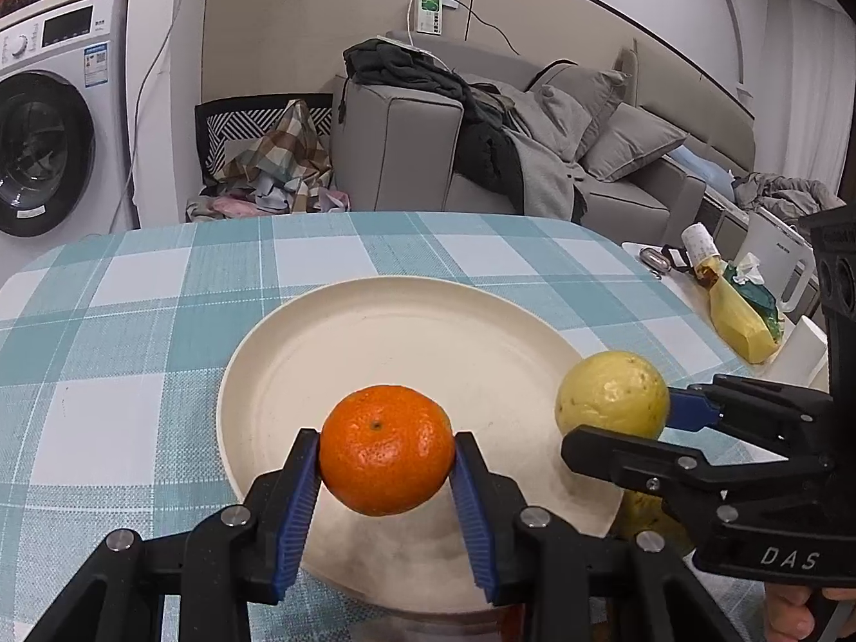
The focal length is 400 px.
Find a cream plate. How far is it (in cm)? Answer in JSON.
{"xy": [396, 334], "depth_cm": 23.7}
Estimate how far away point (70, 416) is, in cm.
16.3
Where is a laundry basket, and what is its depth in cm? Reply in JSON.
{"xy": [268, 154], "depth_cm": 124.6}
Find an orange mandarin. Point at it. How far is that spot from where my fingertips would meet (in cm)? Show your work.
Where the fingertips would meet: pixel (383, 440), depth ≈ 13.1 cm
Orange mandarin: pixel (387, 450), depth ≈ 10.2 cm
Ahead = object depth - fingertip depth = 10.2 - 13.1 = -2.9 cm
Right of the fingertips ≈ 0.1 cm
Down from the fingertips ≈ -0.5 cm
Straight-line distance = √(ahead² + right² + down²) = √((-2.9)² + 0.1² + (-0.5)²) = 2.9 cm
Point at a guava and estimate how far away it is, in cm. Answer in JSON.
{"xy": [612, 394], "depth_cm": 12.6}
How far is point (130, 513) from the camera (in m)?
0.135
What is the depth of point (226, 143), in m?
1.278
